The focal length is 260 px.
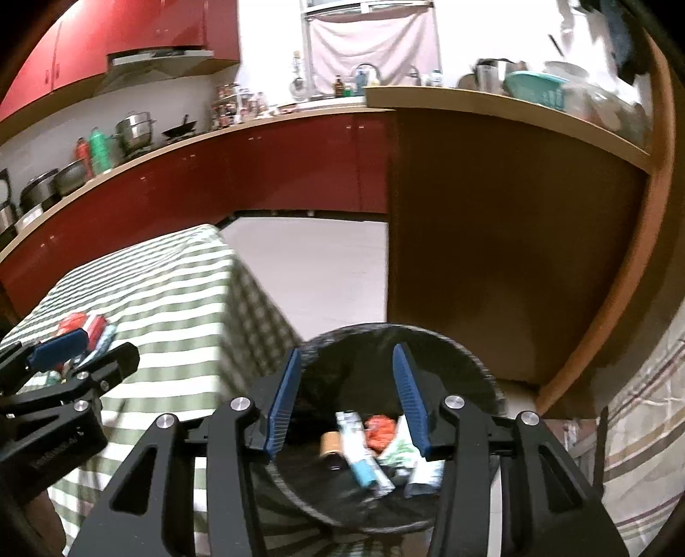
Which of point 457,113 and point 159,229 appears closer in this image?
point 457,113

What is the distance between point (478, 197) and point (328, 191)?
138.9 cm

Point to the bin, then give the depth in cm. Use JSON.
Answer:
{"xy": [471, 368], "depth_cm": 24.0}

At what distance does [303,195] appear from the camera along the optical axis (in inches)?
68.23

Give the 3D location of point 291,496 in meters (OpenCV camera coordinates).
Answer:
(-0.040, 0.150, 0.143)

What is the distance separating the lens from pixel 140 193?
1086 millimetres

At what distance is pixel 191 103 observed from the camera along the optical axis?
155.1 centimetres

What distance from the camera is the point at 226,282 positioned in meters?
0.26

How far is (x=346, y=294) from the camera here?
3.860 feet

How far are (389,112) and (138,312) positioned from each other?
1.559 feet

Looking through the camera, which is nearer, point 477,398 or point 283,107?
point 477,398

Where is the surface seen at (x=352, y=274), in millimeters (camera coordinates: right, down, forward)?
(24, -73, 1290)

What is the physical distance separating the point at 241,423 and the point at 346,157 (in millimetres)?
1638

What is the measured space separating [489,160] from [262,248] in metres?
1.42

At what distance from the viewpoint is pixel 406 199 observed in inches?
18.13

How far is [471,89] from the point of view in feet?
3.96

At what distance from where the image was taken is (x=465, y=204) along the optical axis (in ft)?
1.39

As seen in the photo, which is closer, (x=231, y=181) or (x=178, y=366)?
(x=178, y=366)
